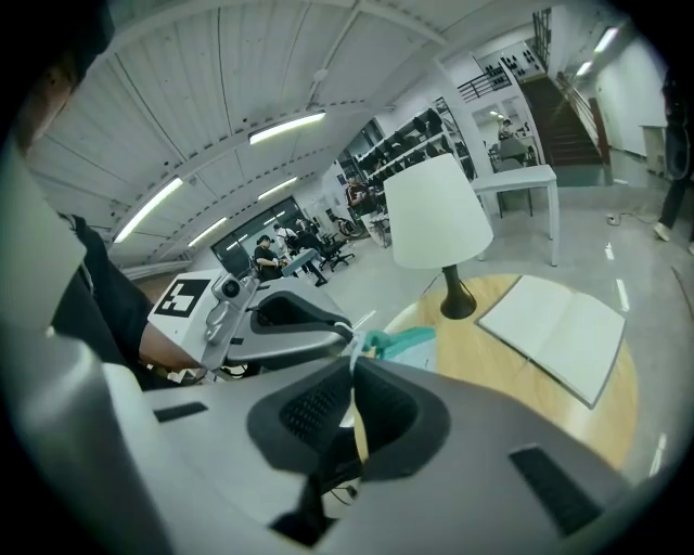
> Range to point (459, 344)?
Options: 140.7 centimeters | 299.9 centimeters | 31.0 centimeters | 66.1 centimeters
31.0 centimeters
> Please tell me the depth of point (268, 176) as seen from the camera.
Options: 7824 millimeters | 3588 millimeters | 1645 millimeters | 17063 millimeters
3588 millimeters
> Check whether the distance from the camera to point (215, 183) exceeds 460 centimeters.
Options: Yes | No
No
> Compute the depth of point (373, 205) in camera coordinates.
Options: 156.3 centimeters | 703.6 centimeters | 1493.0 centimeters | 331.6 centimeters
331.6 centimeters
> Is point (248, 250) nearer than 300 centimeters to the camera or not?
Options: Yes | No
No
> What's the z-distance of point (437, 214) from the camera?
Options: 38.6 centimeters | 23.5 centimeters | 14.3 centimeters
23.5 centimeters
